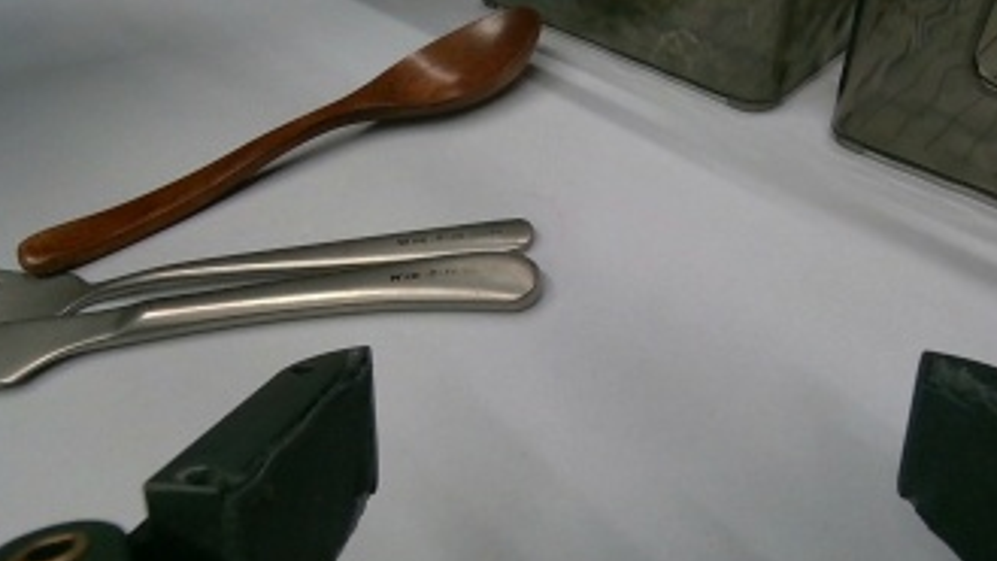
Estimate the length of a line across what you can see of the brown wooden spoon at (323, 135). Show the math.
Physical size ≈ 17.5 cm
Opposite edges: (36, 275), (537, 32)
Size in the image = √((537 − 36)² + (275 − 32)²) = 557 px
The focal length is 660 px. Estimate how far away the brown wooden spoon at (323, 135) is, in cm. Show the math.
Distance from the camera = focal length × physical size / size in the image = 660 × 17.5 / 557 = 20.7 cm
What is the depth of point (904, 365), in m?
0.15
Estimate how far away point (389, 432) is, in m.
0.15
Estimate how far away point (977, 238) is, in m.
0.17
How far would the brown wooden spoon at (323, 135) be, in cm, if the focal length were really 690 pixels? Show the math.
Distance from the camera = focal length × physical size / size in the image = 690 × 17.5 / 557 = 21.7 cm
